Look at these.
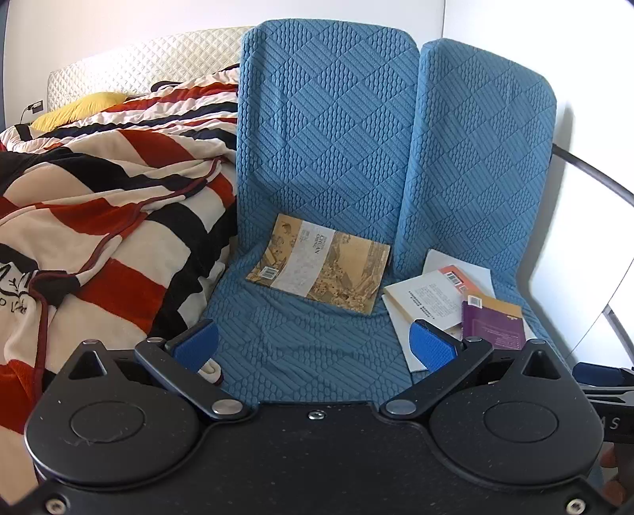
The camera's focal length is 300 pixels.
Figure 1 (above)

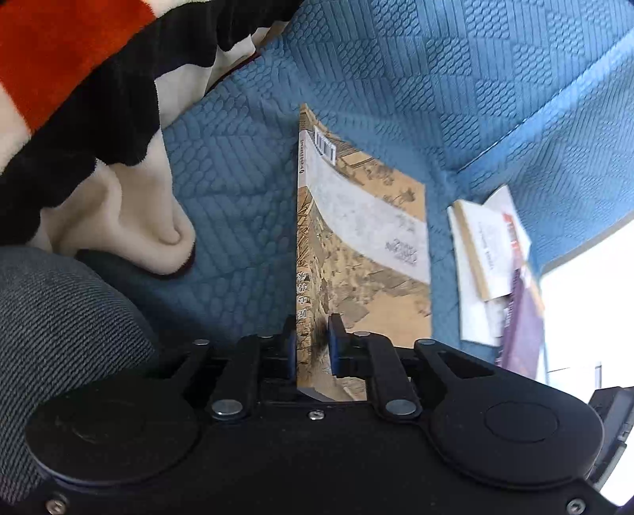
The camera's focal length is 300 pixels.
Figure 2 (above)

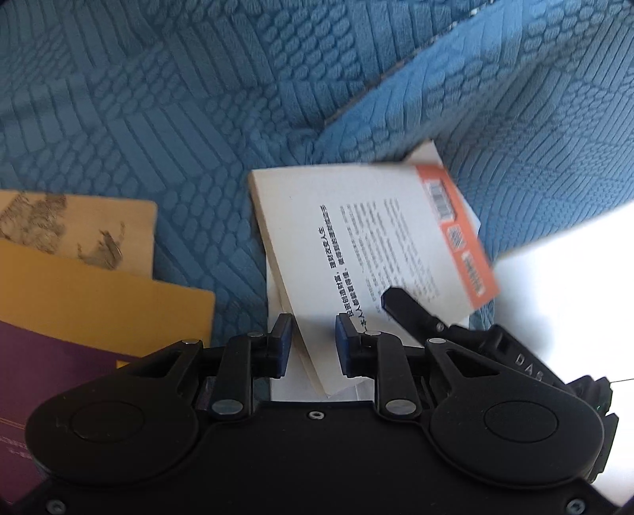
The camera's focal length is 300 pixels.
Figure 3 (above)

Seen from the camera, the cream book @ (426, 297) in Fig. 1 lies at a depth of 60.1cm.
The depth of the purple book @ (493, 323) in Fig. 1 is 53.3cm.
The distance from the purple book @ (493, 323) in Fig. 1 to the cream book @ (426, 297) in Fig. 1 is 16.2cm.
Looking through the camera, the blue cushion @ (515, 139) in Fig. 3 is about 20.8cm away.
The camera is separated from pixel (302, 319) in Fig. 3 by 16.9cm.
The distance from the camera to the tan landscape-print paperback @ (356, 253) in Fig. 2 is 25.6cm.
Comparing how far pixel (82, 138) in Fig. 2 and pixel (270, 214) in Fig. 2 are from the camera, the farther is pixel (270, 214) in Fig. 2.
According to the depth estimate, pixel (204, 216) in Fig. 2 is 20.7cm from the camera.
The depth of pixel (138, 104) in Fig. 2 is 12.1cm.
